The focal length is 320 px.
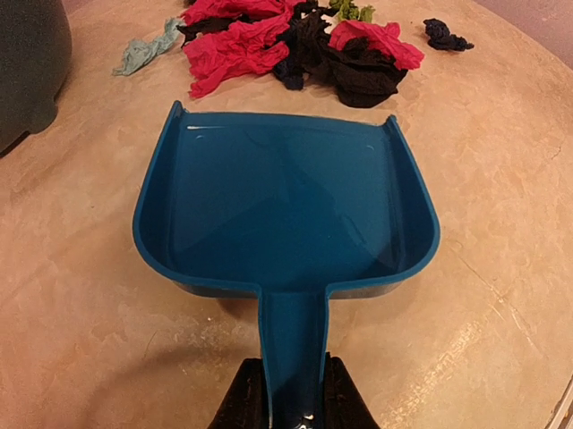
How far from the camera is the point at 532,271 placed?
16.7 cm

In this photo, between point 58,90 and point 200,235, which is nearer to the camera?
point 200,235

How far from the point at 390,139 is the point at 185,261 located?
0.384ft

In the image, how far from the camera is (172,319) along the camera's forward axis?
0.155m

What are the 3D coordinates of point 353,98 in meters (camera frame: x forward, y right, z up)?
(0.223, 0.049, 0.087)

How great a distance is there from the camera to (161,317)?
15.5 cm

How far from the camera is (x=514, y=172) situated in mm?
205

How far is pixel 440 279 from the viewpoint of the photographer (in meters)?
0.167

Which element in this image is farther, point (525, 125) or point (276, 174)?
point (525, 125)

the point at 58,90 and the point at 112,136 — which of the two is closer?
the point at 112,136

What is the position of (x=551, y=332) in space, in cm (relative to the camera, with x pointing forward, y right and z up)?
(14.7, 17.4, -7.8)

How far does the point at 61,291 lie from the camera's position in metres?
0.158

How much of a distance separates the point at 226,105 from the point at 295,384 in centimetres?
20.3

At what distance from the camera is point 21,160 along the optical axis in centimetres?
20.5

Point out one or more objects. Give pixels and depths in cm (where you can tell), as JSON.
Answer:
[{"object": "scraps", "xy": [295, 45]}, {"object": "empty dustpan", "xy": [286, 214], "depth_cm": 13.7}]

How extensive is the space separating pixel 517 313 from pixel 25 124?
398 mm

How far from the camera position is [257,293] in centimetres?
9.1

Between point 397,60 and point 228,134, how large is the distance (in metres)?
0.150
